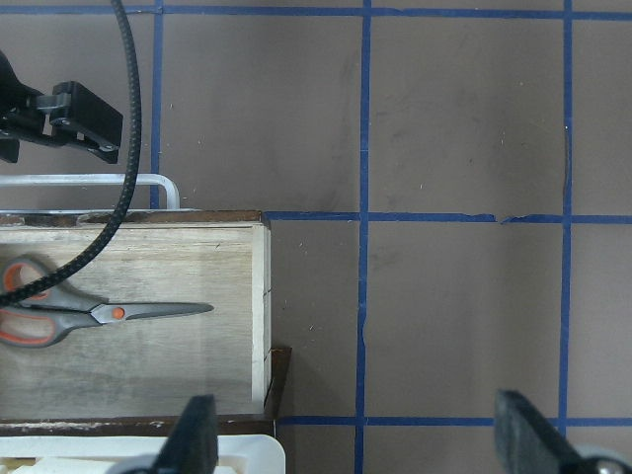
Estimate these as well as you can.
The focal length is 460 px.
The distance from the camera to the scissors is 41.1 centimeters.
The lateral move that lines the hand up with the scissors is 26.1 centimeters left.
